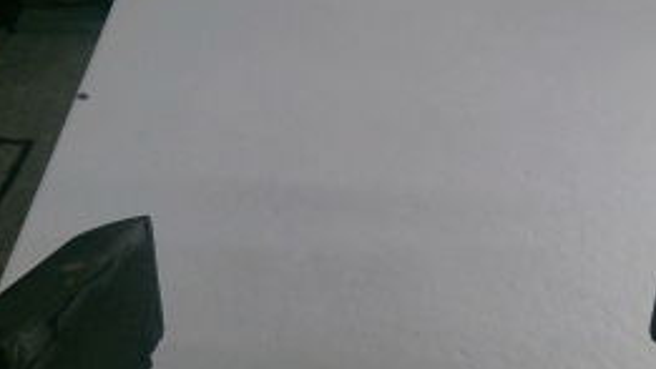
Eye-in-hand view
- Work out how far the spot at <508, 202> is from the camera's viewpoint. (in cm)
- Somewhere near 17.8 cm.
- Let me know the depth of the spot at <601, 299>. (in cm)
- Maybe 15.3 cm.
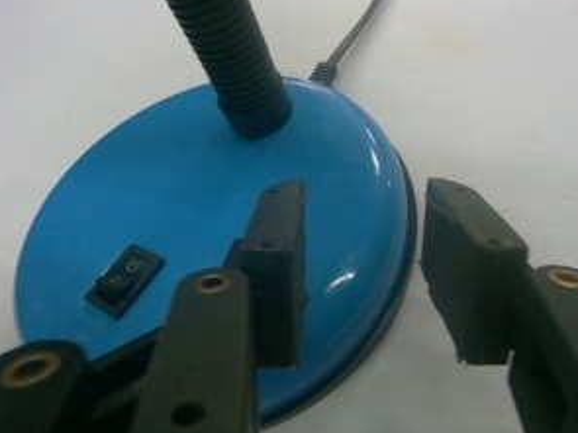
- Work out how far the spot at <95, 44> is from the camera's viewpoint. (in cm)
- Somewhere near 28.7 cm.
- Let me know the depth of the spot at <477, 416>. (in cm)
- Maybe 10.5 cm.
